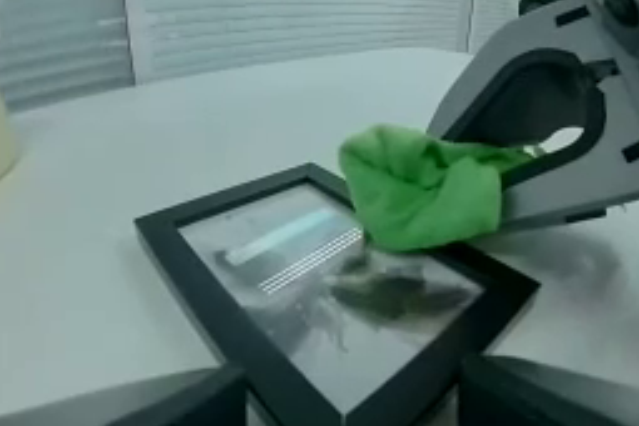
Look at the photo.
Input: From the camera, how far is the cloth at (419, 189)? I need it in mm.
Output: About 158 millimeters.
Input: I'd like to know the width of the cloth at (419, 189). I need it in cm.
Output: About 4.6 centimeters.
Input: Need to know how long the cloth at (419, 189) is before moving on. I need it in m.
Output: About 0.066 meters.
